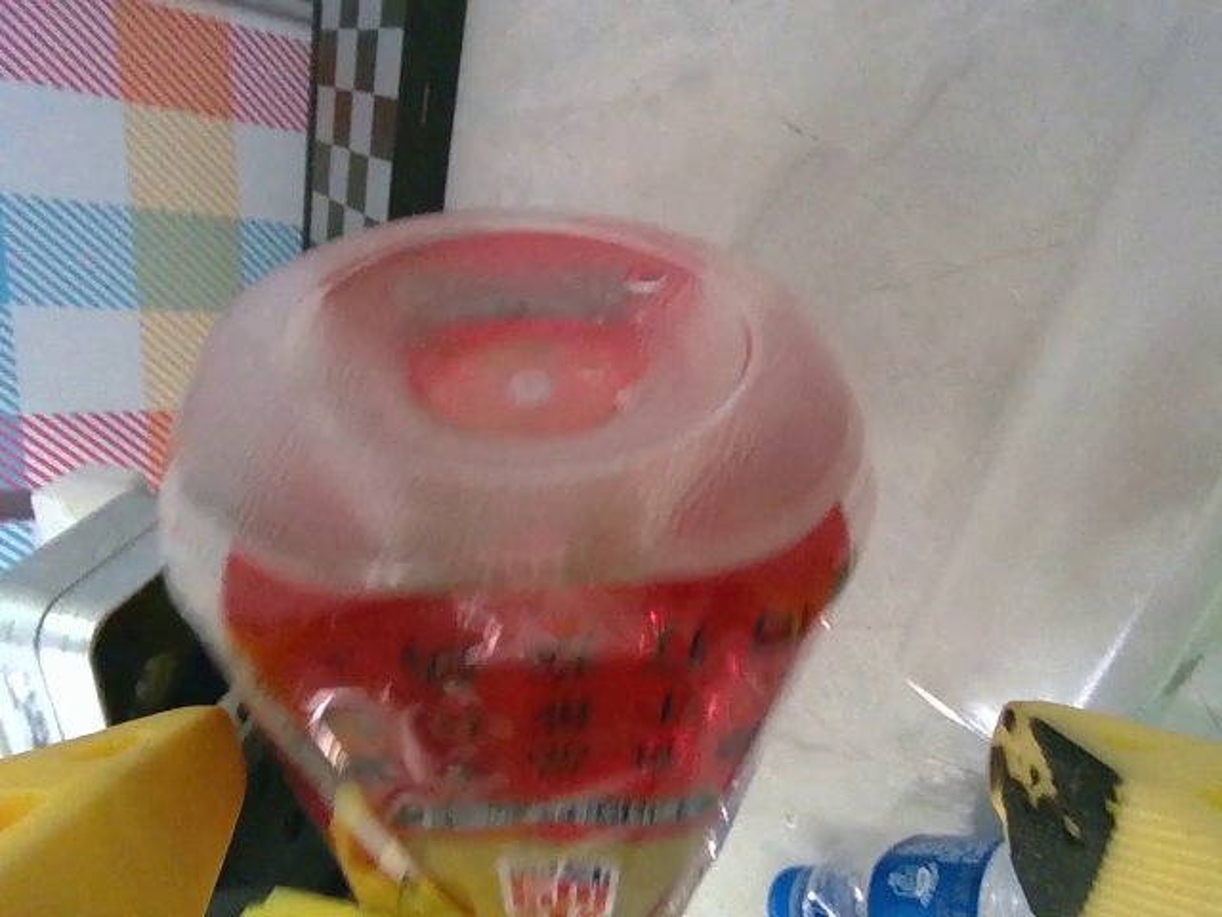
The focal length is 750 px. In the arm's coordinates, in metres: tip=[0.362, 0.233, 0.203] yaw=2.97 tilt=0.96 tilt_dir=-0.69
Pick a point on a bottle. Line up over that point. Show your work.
Bottle: at (936, 874)
Spot straight below the gripper: (1133, 561)
Gap right in the picture ≈ -0.035 m
Gap up in the picture ≈ -0.091 m
Picture right, in the arm's axes = (cos(yaw), sin(yaw)) = (cos(2.97), sin(2.97)) = (-0.985, 0.171)
Picture up, in the arm's axes = (-sin(yaw), cos(yaw)) = (-0.171, -0.985)
Move = gap right × picture right + gap up × picture up = -0.035 × (-0.985, 0.171) + (-0.091) × (-0.171, -0.985) = (0.050, 0.084) m
Target = tip + move = (0.362, 0.233) + (0.050, 0.084) = (0.412, 0.317) m
Length of the move = √(0.050² + 0.084²) = 0.098 m
Already lined up (within 0.02 m)? 0.098 ≥ 0.02, so no
